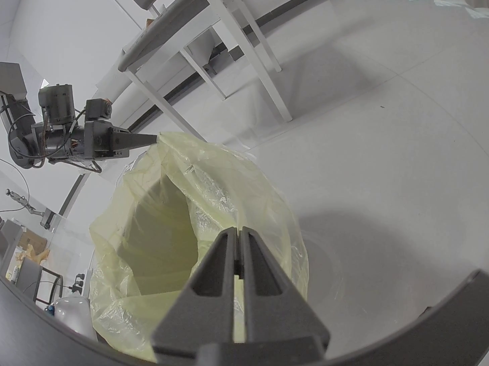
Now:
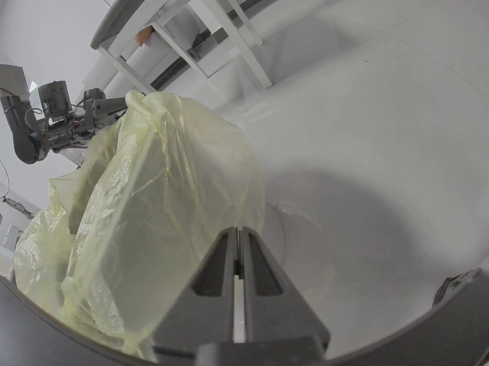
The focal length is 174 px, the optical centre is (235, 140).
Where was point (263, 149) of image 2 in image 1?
[285, 184]
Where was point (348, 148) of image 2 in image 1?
[360, 192]
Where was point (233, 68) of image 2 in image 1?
[251, 92]
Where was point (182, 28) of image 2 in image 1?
[201, 44]
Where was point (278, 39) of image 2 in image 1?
[296, 67]
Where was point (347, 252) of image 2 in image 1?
[353, 280]
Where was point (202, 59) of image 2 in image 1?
[217, 75]
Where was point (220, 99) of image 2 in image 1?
[240, 125]
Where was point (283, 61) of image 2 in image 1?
[303, 94]
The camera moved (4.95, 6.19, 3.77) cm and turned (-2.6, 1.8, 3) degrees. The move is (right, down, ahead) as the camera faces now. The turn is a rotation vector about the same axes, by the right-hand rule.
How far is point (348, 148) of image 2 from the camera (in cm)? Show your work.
Same point in image 1: (360, 192)
Lens distortion: too large to triangulate
Depth ≈ 25.6 cm
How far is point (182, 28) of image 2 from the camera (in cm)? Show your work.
Same point in image 1: (201, 44)
Lens distortion: too large to triangulate
Depth ≈ 119.8 cm
